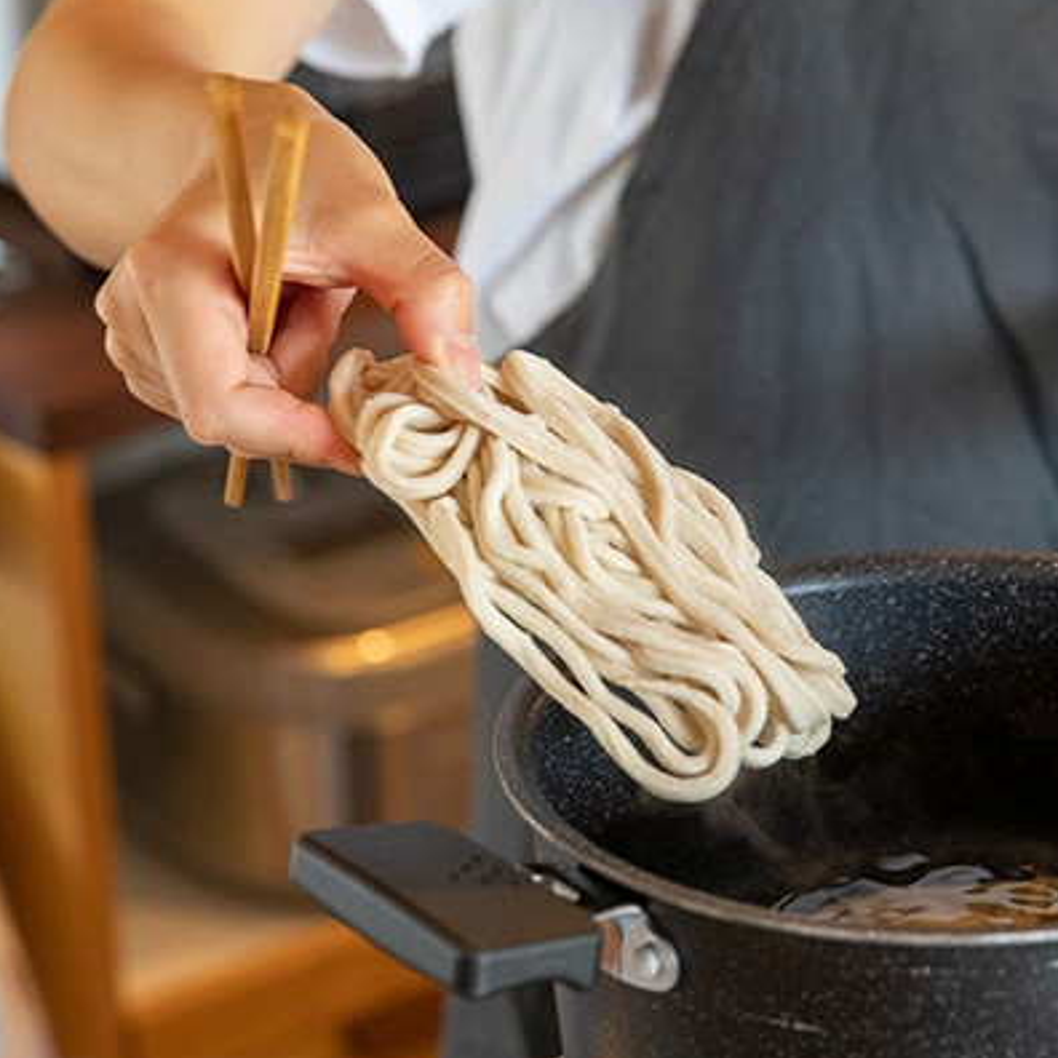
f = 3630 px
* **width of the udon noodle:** 6.8 centimeters
